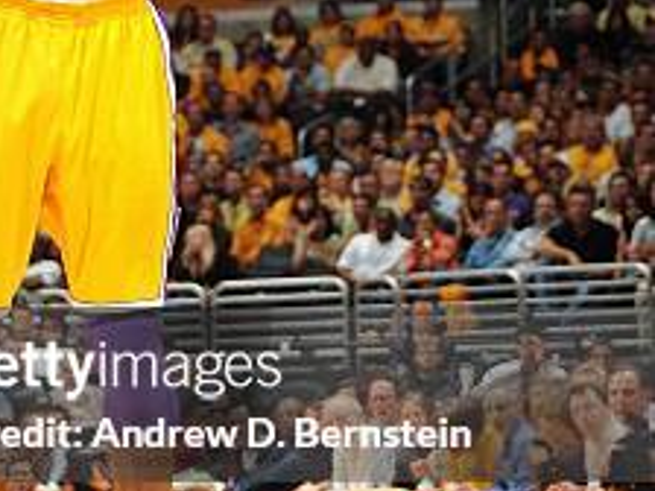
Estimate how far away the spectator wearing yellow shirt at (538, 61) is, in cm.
2035.9
